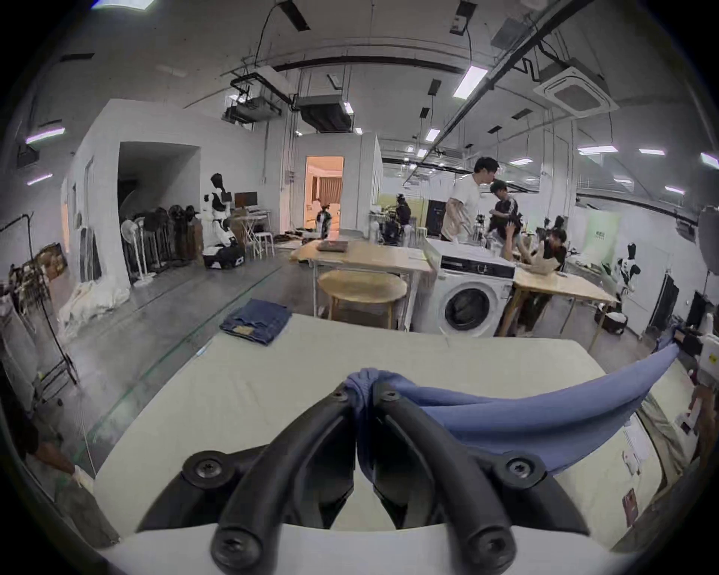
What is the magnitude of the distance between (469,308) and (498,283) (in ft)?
0.933

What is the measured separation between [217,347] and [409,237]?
2.508 metres

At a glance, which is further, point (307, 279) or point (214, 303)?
point (307, 279)

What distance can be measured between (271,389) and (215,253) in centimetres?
314.8

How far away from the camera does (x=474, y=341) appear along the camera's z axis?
0.903 m

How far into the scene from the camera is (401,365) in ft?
2.441

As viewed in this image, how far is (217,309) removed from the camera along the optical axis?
79.30 inches

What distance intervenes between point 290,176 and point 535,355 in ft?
21.229

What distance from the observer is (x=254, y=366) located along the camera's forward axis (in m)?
0.644

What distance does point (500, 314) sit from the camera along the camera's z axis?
136.6cm

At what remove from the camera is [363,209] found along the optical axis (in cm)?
589.4

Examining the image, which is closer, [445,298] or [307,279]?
[445,298]

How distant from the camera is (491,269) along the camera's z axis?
4.071ft

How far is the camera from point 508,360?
2.506ft

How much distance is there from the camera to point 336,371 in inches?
27.09

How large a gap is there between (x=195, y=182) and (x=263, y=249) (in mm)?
2157

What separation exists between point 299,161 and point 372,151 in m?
2.117

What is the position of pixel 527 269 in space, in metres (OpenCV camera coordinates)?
(1.547, -0.173, 1.568)

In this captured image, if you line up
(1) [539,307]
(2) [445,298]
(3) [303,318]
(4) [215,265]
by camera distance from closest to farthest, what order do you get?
(3) [303,318], (2) [445,298], (1) [539,307], (4) [215,265]

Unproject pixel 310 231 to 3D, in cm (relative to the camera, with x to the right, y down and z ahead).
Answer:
(-81.4, -93.7, 339.6)

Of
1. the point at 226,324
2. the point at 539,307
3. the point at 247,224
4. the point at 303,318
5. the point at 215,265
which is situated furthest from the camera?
the point at 247,224

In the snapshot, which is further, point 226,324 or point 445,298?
point 445,298

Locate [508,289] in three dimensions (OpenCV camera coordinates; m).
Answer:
(1.047, 0.008, 1.273)
